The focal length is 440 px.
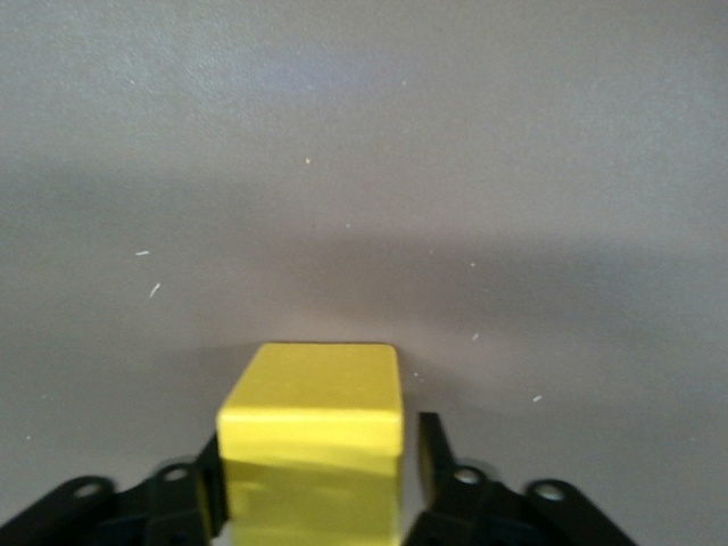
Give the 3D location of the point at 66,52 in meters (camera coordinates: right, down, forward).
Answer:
(-0.096, -0.071, 0.139)

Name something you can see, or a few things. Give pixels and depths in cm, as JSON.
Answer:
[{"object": "block", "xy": [313, 449], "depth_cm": 11.6}]

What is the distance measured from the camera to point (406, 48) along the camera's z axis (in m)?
0.14

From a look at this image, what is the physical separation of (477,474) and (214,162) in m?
0.12

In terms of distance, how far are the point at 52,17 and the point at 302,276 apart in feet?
0.37

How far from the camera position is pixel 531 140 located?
145mm

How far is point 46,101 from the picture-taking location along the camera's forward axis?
143mm

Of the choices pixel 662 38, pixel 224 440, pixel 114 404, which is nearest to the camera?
pixel 224 440

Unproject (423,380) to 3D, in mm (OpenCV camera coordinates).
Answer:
(21, 40, 165)

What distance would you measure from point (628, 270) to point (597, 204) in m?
0.03

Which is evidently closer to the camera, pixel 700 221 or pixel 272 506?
pixel 272 506

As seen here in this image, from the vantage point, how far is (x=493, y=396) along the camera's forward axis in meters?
0.17

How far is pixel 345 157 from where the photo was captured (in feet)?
0.48

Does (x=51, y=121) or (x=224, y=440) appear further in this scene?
(x=51, y=121)

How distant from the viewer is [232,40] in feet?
0.45

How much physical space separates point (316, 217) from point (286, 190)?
0.54 inches

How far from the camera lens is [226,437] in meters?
0.12

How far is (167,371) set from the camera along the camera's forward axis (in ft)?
0.54
